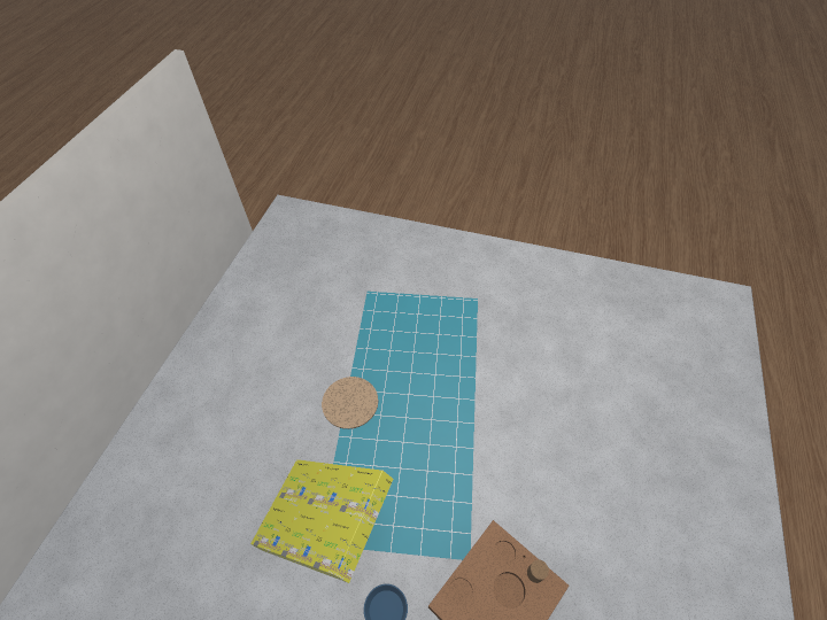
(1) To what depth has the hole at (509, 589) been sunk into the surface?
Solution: About 1.2 centimetres
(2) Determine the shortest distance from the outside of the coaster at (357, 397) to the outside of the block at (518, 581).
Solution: About 26.8 centimetres
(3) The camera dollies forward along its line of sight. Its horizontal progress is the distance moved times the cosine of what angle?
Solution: About 54°
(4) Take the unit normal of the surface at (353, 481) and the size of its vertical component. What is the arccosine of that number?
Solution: About 38°
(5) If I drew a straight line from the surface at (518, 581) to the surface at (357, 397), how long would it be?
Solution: About 39.6 centimetres
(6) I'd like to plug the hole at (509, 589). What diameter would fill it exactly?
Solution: About 4.6 centimetres
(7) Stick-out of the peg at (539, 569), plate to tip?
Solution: About 3.2 centimetres
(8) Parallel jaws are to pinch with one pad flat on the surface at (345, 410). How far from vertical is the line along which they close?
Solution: About 0°
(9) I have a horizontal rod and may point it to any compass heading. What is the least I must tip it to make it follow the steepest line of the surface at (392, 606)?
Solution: About 0°
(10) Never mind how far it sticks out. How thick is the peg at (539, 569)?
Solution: About 2.5 centimetres
